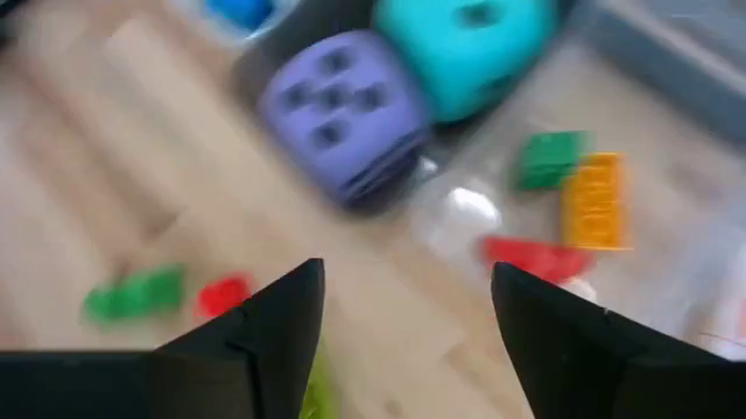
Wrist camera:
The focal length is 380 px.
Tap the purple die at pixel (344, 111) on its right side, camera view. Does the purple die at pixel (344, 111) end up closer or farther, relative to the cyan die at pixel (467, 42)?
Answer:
farther
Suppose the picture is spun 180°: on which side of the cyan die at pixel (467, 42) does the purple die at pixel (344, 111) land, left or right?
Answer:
right
